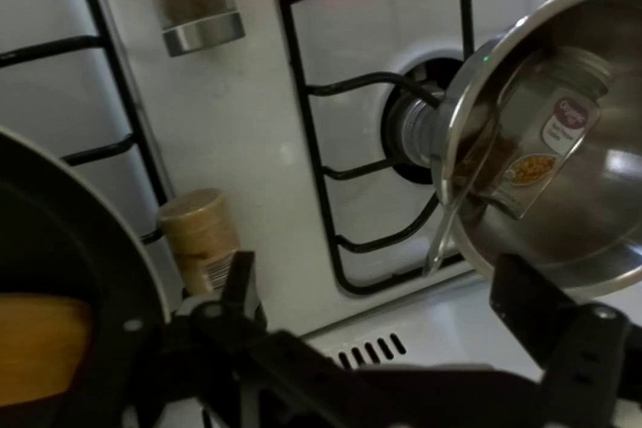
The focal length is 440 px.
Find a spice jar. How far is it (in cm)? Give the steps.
Pixel: (554, 88)
Opposite edges: (498, 102), (575, 148)
Size in pixels = √((575 - 498)² + (148 - 102)²) = 90 px
Actual size ≈ 5.6 cm
Distance = focal length × actual size / size in pixels = 440 × 5.6 / 90 = 27.4 cm
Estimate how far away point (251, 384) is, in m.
0.092
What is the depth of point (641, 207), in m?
0.280
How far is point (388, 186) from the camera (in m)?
0.343
